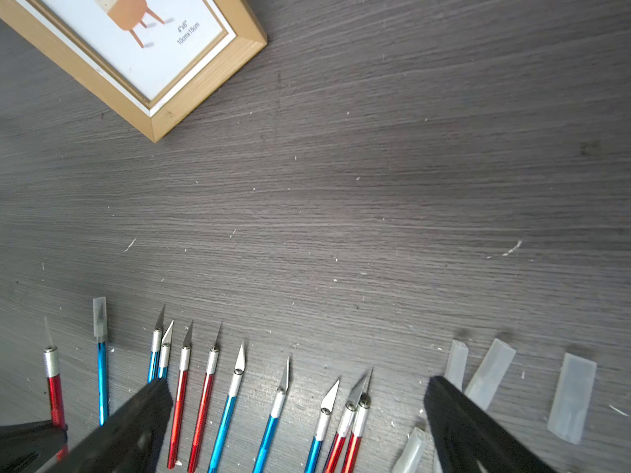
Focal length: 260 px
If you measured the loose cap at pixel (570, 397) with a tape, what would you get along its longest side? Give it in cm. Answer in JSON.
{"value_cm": 4.5}
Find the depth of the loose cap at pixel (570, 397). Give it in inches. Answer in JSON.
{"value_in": 5.6}
